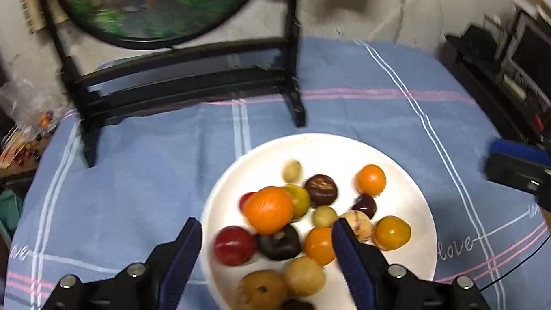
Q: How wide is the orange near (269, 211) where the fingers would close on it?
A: Maybe 4.4 cm.
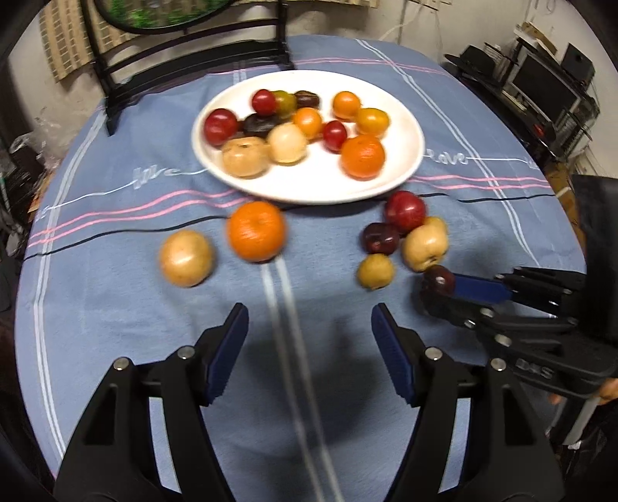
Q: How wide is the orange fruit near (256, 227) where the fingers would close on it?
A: Maybe 4.4 cm.
